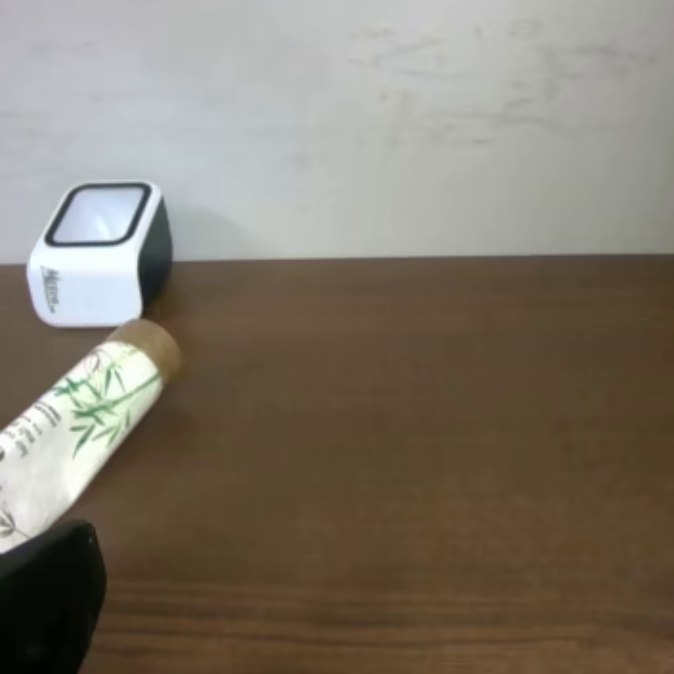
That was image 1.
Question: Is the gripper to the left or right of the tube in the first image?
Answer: Right.

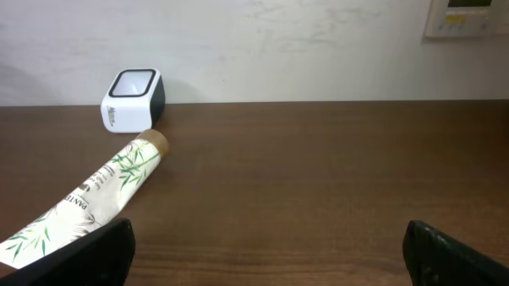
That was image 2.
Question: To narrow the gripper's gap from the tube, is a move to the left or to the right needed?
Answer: Left.

